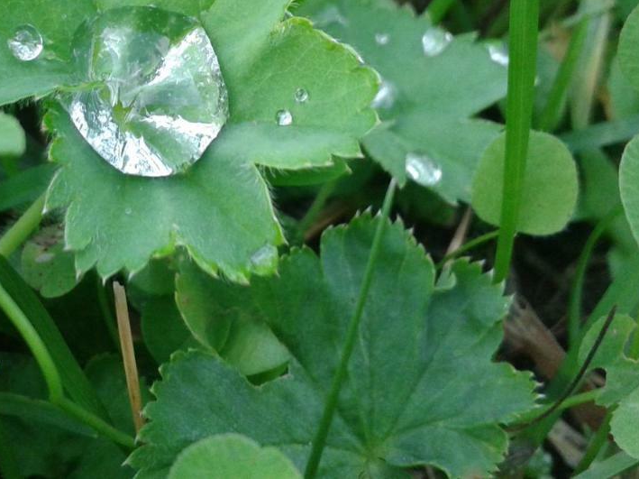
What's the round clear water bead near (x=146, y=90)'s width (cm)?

1.4

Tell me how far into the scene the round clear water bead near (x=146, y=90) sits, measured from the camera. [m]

0.140

